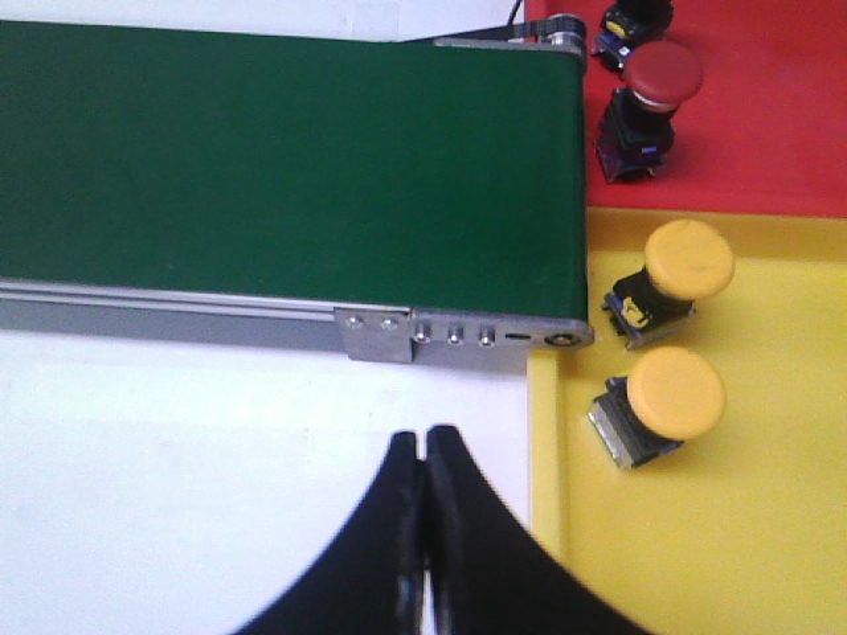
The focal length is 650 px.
### the red-capped button at (x=663, y=72) how wide
A rough figure will do.
About 4 cm

### Work out how far the yellow tray at (x=712, y=539) is from the camera's viewpoint. A rough figure will do.
About 31 cm

### Give an estimate of the distance between the red-capped button at (x=663, y=72) and the yellow tray at (x=712, y=539). A rough figure will do.
About 23 cm

